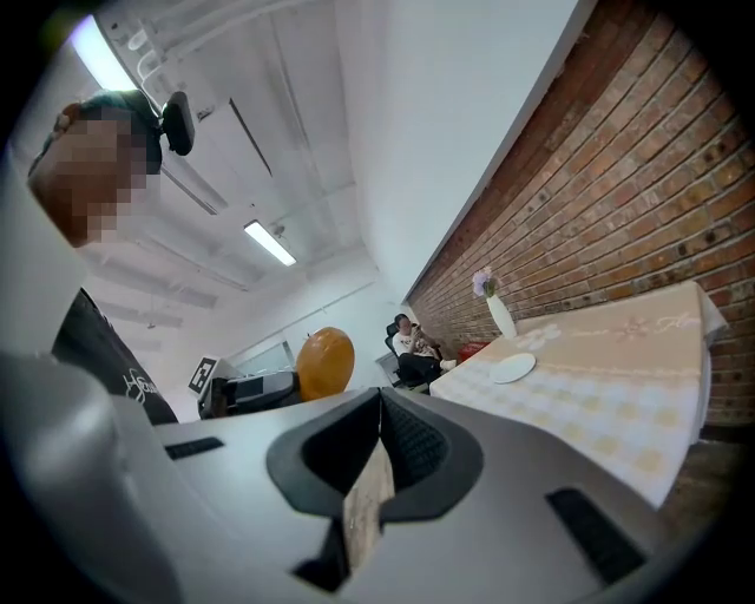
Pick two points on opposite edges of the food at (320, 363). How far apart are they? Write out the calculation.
True span ≈ 6.5 cm
Opposite edges: (296, 367), (354, 358)
Span in pixels = √((354 - 296)² + (367 - 358)²) = 59 px
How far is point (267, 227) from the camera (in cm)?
217.0
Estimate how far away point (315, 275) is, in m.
3.834
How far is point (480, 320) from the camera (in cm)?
143.1
